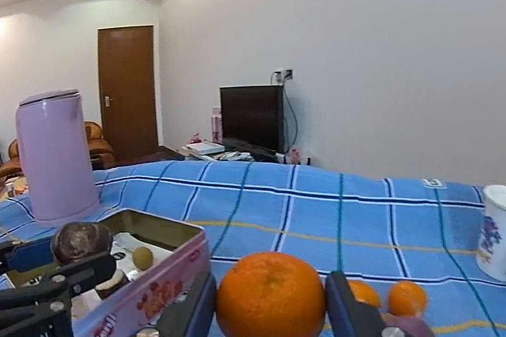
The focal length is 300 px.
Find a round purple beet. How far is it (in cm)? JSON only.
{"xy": [421, 330], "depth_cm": 17.2}
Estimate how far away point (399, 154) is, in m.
1.387
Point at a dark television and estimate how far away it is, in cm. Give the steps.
Location: (251, 110)
Edges: (251, 86), (252, 145)
Size in the image = sqrt((252 - 251)^2 + (145 - 86)^2) = 59 px
Actual size ≈ 43.0 cm
Distance from the camera = focal length * actual size / size in the image = 300 * 43.0 / 59 = 218.6 cm
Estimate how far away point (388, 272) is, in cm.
31.3
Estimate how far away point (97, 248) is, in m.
0.167
